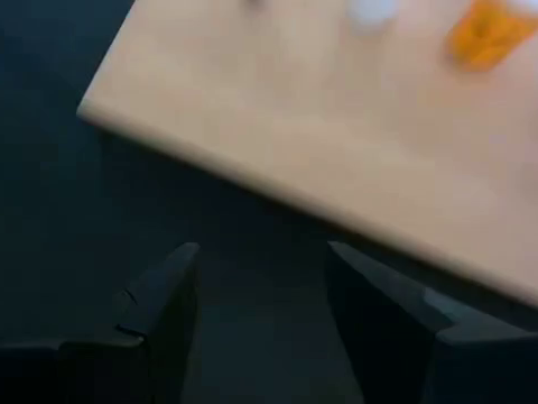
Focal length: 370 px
### In this image, how far are the gripper's fingertips from the orange bottle?
A: 9.7 centimetres
B: 4.5 centimetres
C: 21.2 centimetres
D: 46.1 centimetres
C

